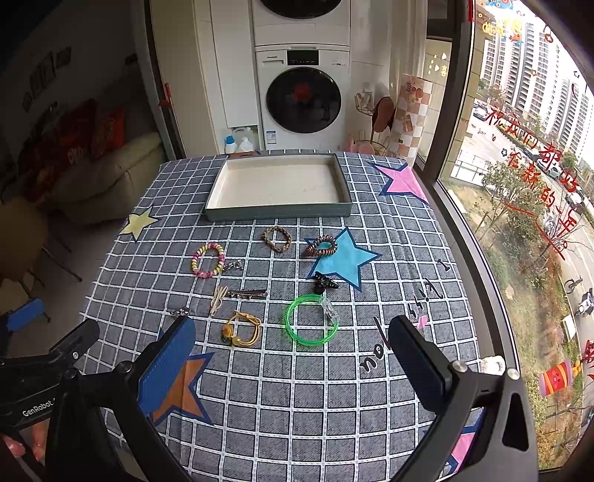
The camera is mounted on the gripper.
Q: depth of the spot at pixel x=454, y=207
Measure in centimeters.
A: Roughly 102.2 centimeters from the viewpoint.
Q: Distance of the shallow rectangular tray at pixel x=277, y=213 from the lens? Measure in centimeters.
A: Estimated at 44.0 centimeters.
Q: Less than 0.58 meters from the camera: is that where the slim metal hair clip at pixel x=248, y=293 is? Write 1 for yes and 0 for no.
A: 1
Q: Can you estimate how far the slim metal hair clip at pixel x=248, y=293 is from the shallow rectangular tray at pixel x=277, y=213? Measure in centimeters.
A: Best guess: 17.3 centimeters.
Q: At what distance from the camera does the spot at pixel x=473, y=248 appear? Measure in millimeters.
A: Roughly 837 millimeters.
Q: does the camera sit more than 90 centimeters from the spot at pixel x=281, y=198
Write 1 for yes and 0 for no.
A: 0
